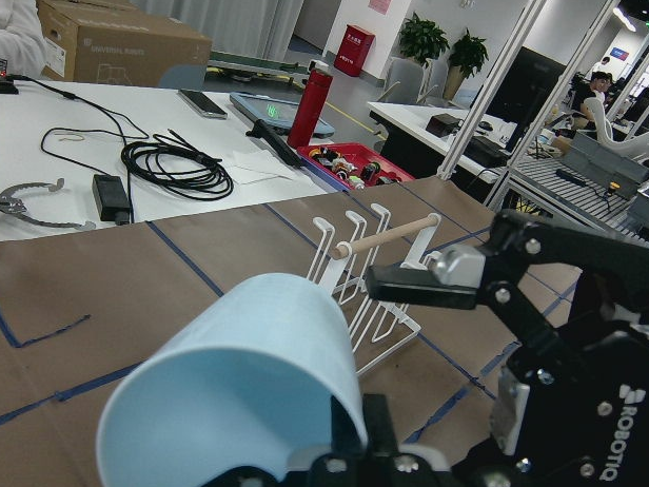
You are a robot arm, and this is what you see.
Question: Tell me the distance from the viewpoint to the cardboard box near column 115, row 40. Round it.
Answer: 2.68 m

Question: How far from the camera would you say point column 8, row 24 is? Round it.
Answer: 1.33 m

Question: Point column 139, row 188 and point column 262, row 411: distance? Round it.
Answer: 0.86 m

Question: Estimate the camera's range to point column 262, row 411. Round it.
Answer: 0.17 m

